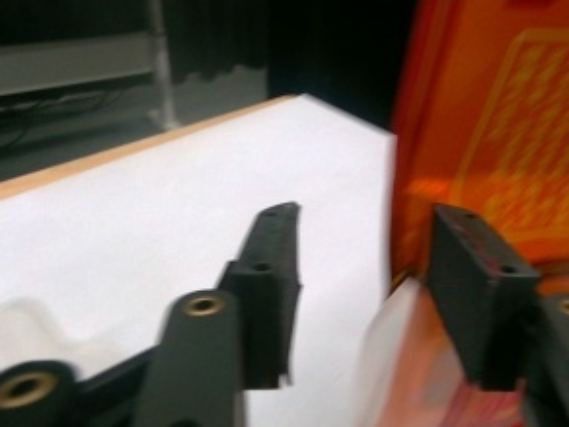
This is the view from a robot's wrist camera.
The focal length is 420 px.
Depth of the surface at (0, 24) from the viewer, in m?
Close to 1.515 m.
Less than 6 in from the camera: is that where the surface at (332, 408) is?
no
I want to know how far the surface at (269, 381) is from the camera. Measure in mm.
I'd estimate 82 mm.
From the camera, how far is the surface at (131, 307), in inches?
That's 12.0 in.
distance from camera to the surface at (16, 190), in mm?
Around 403 mm.
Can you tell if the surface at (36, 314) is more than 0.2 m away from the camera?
yes
